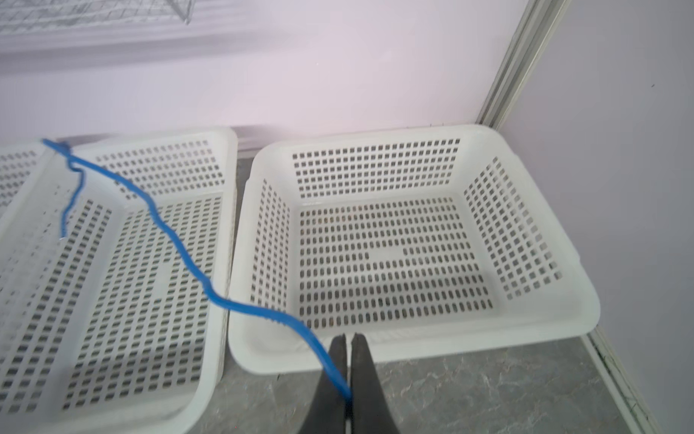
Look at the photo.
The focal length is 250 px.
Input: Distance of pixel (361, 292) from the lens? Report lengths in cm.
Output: 34.5 cm
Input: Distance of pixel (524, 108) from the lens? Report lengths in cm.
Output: 44.1 cm
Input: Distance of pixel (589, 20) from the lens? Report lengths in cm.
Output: 31.7 cm
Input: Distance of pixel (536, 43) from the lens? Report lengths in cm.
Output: 38.4 cm
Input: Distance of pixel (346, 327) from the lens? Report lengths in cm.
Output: 32.4 cm
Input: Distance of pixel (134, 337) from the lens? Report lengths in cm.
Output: 32.7 cm
